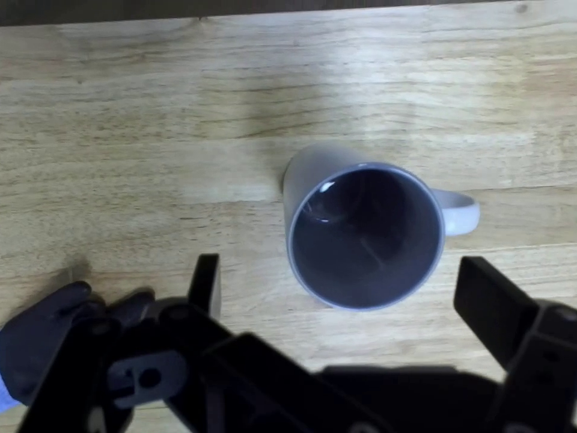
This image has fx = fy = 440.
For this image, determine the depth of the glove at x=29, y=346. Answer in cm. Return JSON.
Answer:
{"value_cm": 36.1}
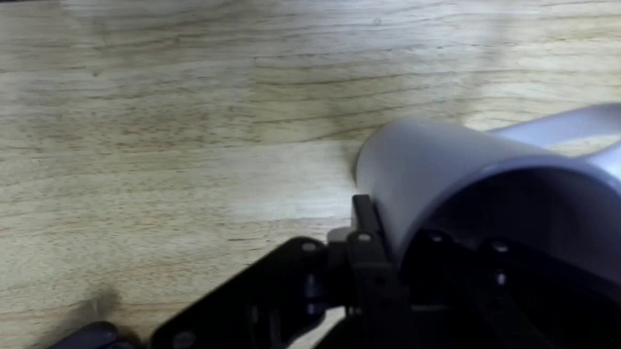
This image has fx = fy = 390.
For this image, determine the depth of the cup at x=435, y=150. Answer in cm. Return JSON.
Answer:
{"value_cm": 14.5}
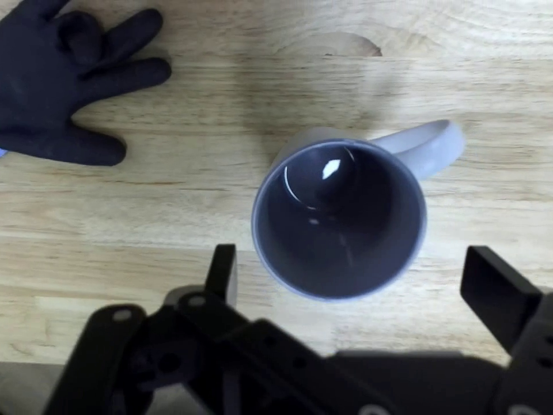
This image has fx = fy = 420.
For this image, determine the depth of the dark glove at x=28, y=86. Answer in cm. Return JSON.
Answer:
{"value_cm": 29.8}
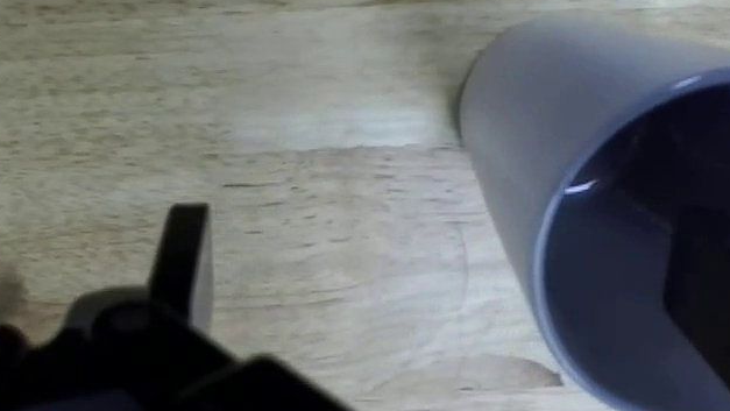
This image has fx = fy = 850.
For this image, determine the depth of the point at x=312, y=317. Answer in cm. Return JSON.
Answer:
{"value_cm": 33.2}
